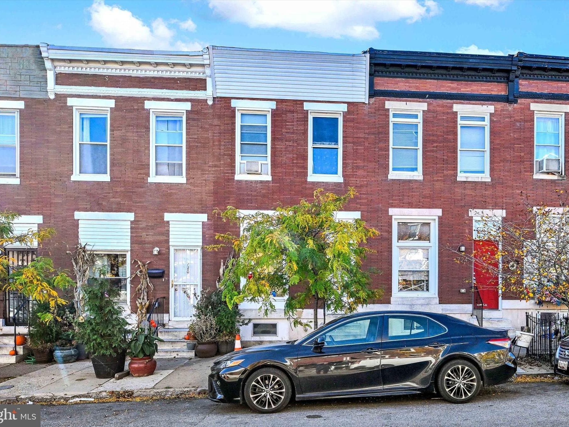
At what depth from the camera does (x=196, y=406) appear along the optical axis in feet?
26.8

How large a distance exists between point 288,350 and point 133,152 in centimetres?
829

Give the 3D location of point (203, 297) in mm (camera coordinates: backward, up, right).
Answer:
(-12774, -2206, -2110)

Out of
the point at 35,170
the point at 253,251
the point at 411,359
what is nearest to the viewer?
the point at 411,359

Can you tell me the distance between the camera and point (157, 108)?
13701mm

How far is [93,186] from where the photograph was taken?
44.4 feet

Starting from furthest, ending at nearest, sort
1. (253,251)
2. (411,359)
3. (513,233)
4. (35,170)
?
1. (35,170)
2. (513,233)
3. (253,251)
4. (411,359)

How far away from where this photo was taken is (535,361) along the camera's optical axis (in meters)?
10.9

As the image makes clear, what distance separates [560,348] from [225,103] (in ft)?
33.2

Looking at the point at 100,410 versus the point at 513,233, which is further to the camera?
the point at 513,233

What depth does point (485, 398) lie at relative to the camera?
322 inches

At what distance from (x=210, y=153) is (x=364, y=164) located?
4417mm

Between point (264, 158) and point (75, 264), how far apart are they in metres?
5.90

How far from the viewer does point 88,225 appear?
531 inches

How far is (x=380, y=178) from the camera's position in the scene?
14.0 m

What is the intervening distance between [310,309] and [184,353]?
3591 millimetres

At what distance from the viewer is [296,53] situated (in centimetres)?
1382

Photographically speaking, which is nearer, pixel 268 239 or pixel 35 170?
pixel 268 239

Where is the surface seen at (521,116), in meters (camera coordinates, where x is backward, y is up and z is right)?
(-14.36, 2.89, 7.06)

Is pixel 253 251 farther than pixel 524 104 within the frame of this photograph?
No

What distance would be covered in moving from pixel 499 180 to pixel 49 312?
1270cm

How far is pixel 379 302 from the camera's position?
13.7m

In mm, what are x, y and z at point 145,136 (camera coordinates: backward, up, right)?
(-13737, 2166, -3920)
